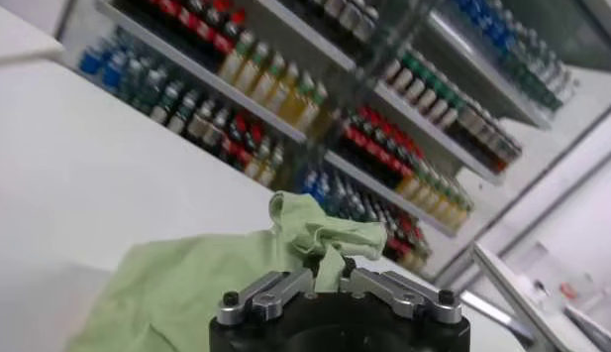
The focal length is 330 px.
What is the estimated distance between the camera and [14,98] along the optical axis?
387 millimetres

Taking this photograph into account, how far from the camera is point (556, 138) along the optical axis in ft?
4.95

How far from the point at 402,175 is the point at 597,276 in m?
2.29

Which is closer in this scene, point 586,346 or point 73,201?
point 73,201

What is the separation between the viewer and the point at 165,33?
1.21 metres

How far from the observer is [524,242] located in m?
2.50

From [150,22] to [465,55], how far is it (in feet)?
4.20

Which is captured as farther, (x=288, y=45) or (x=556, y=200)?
(x=556, y=200)

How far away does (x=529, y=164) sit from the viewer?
1557mm

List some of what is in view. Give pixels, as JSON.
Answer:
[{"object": "cloth", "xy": [190, 283]}]

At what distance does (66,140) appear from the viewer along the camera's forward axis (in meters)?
0.39

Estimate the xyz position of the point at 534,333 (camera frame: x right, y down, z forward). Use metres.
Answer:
(0.826, 0.568, 1.137)

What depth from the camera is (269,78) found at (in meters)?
1.30

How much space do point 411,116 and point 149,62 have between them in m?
1.11

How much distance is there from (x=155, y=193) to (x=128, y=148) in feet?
0.29

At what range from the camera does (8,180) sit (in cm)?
29.9

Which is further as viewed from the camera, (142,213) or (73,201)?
(142,213)

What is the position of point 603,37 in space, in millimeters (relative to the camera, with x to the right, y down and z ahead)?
(1302, -604, 1398)
